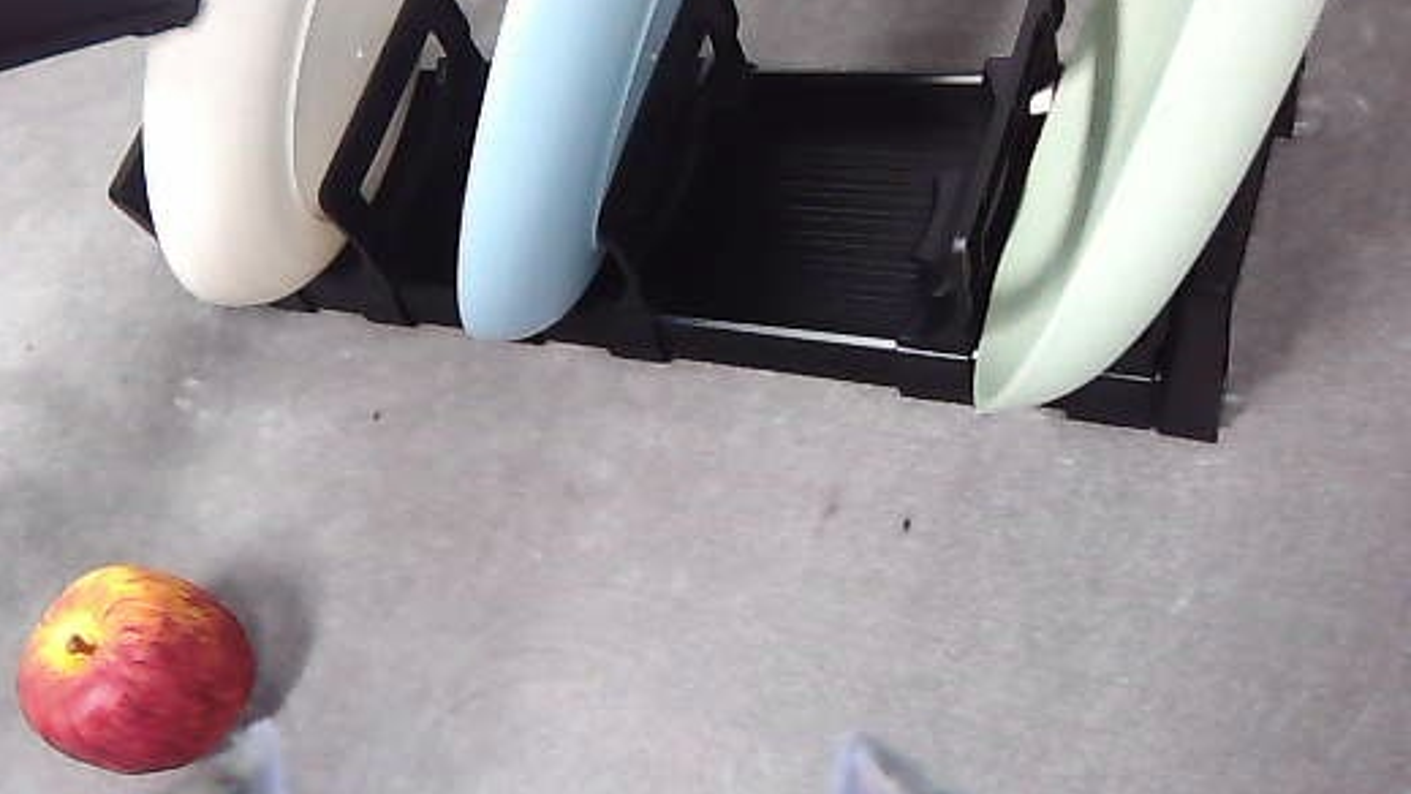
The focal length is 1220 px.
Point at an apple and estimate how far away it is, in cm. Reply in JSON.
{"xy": [140, 664], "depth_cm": 41.6}
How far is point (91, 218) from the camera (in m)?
0.62
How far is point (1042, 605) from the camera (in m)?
0.36
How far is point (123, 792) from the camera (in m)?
0.47
